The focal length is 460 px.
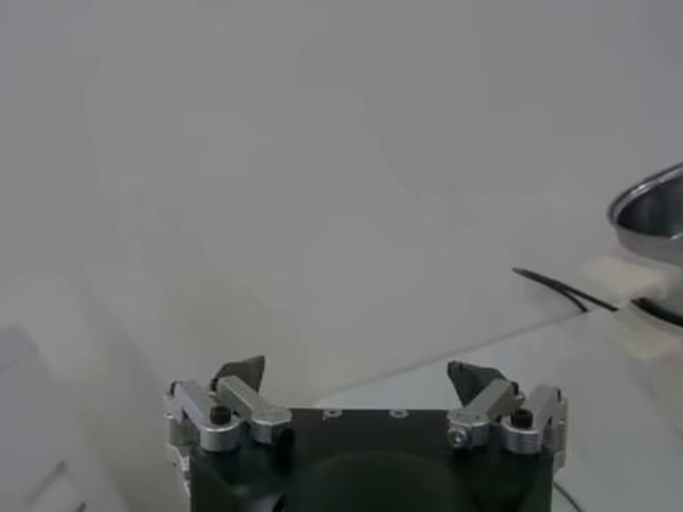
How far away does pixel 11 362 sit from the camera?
0.578 m

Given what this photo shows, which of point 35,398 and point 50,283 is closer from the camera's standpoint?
point 35,398

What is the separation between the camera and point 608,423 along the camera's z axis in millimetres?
487

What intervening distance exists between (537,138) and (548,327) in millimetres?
282

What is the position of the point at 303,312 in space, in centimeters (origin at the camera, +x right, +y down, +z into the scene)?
(-5.8, 8.6, 70.2)

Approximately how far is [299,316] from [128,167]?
0.330 metres

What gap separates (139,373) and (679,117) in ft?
2.902

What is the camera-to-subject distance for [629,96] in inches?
25.24

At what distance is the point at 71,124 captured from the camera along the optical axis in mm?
639

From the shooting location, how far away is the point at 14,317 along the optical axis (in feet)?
2.304

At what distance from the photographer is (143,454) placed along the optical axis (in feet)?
2.467

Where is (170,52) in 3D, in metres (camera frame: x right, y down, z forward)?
(-0.233, -0.277, 0.620)

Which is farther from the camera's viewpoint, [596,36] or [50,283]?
[50,283]

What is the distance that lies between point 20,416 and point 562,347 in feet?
2.374

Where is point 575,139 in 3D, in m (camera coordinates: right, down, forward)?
(0.329, -0.163, 0.653)

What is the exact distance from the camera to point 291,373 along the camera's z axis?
723 millimetres

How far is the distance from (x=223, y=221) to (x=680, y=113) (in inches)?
26.12

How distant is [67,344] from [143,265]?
18.9 cm

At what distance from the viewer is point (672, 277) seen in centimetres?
34.6

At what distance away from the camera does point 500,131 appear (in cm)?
64.8

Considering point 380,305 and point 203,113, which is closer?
point 203,113
